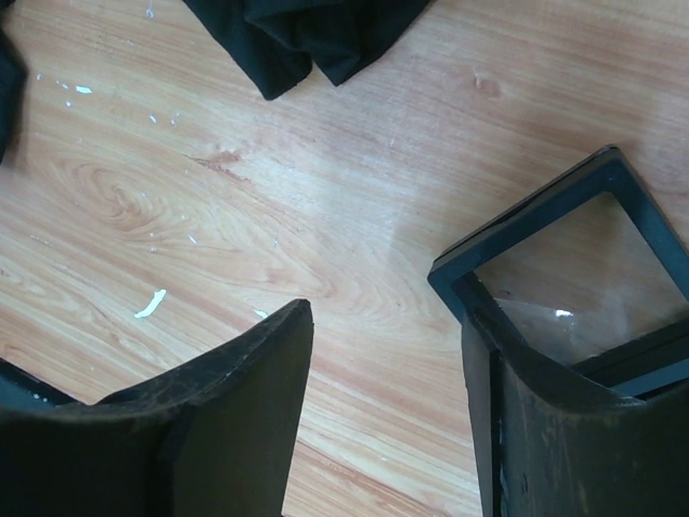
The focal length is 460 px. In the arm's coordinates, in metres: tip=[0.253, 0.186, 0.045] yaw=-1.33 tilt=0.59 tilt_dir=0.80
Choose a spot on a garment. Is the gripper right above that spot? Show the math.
Garment: pixel (279, 35)
Spot straight below the gripper: (416, 272)
Gap right in the picture ≈ -0.026 m
Gap up in the picture ≈ 0.082 m
Picture right, in the arm's axes = (cos(yaw), sin(yaw)) = (cos(-1.33), sin(-1.33)) = (0.238, -0.971)
Picture up, in the arm's axes = (-sin(yaw), cos(yaw)) = (0.971, 0.238)
Move = gap right × picture right + gap up × picture up = -0.026 × (0.238, -0.971) + 0.082 × (0.971, 0.238) = (0.073, 0.045) m
Target = tip + move = (0.253, 0.186) + (0.073, 0.045) = (0.326, 0.231) m
Length of the move = √(0.073² + 0.045²) = 0.086 m
Lined up (within 0.02 m)? 0.086 ≥ 0.02, so no
